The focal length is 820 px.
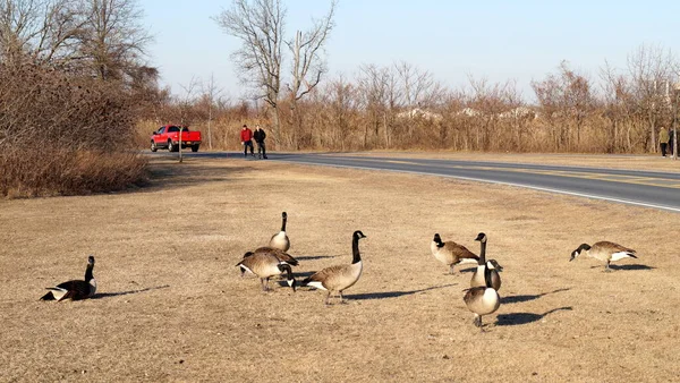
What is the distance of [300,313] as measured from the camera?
9172 mm

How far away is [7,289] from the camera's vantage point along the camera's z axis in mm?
10664

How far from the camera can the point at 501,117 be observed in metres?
57.6

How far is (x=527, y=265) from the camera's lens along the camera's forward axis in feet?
40.0

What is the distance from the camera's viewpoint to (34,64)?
95.9ft

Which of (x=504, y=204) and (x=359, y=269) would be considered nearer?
(x=359, y=269)

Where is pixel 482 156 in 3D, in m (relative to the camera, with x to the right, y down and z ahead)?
(8.59, -2.09, 49.47)

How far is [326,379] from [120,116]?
91.3 ft

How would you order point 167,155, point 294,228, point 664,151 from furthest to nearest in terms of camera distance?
point 167,155 → point 664,151 → point 294,228

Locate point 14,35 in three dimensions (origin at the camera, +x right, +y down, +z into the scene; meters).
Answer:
(-16.97, -8.12, 42.69)

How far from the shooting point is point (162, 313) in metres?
9.21

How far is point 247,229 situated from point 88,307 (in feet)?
25.1

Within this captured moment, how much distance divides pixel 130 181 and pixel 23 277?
18278 millimetres

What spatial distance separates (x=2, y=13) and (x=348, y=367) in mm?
44753

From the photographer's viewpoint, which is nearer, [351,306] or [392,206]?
[351,306]

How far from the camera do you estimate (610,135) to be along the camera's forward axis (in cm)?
5184

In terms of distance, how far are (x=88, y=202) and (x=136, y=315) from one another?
15.3 metres

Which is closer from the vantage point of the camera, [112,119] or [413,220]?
[413,220]

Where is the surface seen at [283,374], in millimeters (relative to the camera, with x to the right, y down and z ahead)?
(-474, 1545, 6918)

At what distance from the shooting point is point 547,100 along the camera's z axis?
5659 centimetres

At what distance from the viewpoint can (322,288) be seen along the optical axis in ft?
30.7

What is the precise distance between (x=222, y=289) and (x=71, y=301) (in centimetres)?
186

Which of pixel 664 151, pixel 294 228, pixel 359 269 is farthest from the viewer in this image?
pixel 664 151
